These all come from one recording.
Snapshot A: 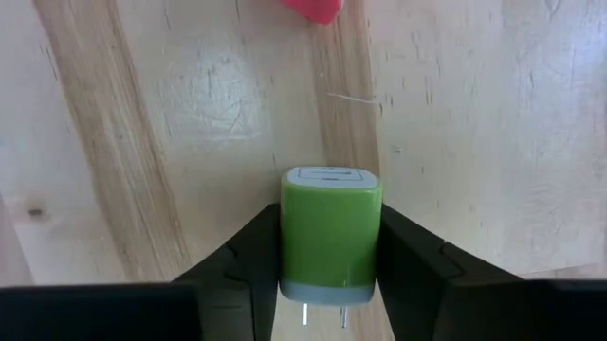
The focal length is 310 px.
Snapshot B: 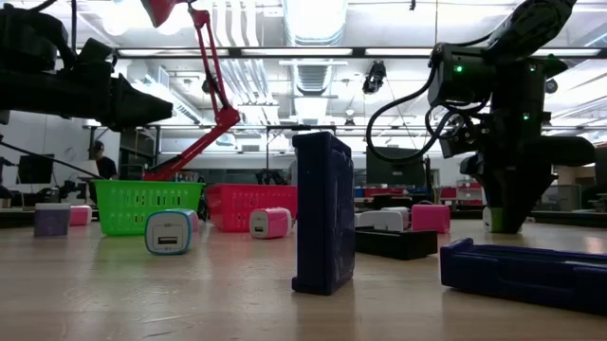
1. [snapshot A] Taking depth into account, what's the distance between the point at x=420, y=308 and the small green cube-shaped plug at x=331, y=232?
3.1 centimeters.
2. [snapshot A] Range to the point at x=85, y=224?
12.5 centimeters.
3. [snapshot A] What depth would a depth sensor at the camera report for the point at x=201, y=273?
6.2 centimeters.
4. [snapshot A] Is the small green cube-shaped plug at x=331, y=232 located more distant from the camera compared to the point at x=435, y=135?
No.
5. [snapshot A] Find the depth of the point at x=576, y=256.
13.8 centimeters.
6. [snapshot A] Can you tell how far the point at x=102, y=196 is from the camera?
12.2 centimeters.
